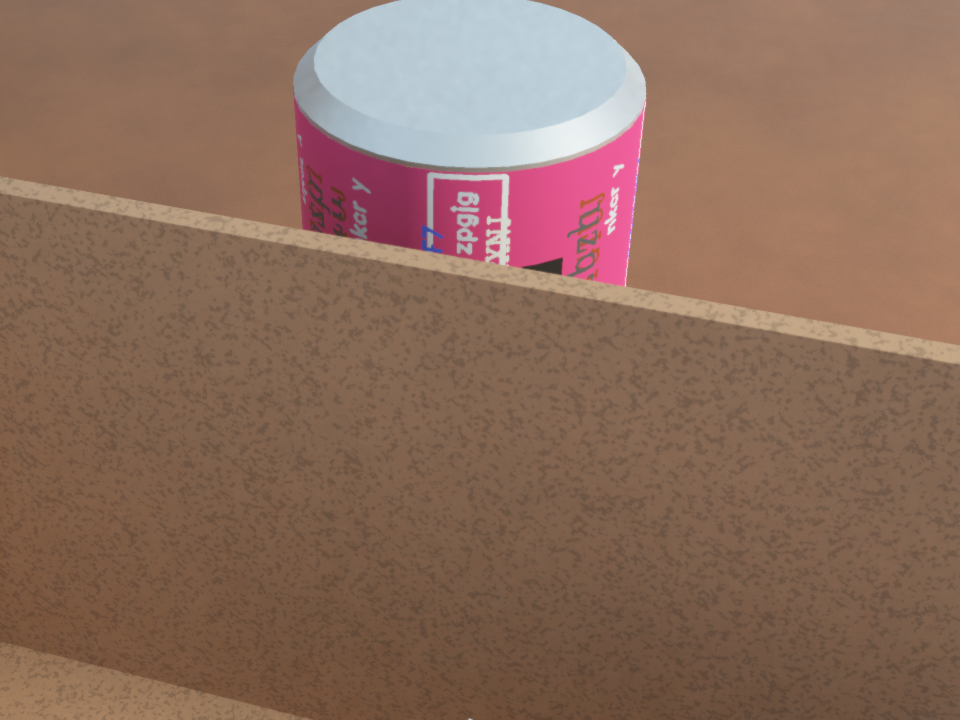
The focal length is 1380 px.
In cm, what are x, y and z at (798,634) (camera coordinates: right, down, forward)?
(5.3, 4.6, 23.0)

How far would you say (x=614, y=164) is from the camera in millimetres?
246

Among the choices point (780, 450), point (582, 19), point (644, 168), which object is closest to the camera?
point (780, 450)

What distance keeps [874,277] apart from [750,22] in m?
0.181

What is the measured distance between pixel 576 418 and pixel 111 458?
0.295 feet

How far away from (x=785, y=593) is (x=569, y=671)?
4.7 centimetres

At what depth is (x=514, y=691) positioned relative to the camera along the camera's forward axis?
0.259 m

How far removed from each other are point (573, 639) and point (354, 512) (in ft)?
0.149

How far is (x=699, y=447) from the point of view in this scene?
0.211m

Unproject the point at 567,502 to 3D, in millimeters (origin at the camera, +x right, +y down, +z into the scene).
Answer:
(14, 23, 226)

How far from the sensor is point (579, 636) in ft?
0.803

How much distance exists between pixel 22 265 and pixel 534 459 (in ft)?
0.296

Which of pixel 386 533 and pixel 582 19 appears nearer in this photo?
pixel 386 533

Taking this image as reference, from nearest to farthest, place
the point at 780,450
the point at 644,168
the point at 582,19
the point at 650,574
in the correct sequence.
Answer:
1. the point at 780,450
2. the point at 650,574
3. the point at 582,19
4. the point at 644,168

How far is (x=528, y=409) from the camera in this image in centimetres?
21.6

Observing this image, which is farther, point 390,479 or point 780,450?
point 390,479

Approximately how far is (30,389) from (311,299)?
0.063m

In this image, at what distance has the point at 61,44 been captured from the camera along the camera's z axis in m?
0.529

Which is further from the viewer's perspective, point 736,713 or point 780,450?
point 736,713

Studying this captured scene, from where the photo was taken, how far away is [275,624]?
26.6 cm

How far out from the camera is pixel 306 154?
0.252m

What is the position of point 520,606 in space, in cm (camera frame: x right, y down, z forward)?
(0.7, 4.4, 24.4)

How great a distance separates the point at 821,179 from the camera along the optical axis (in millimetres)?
463
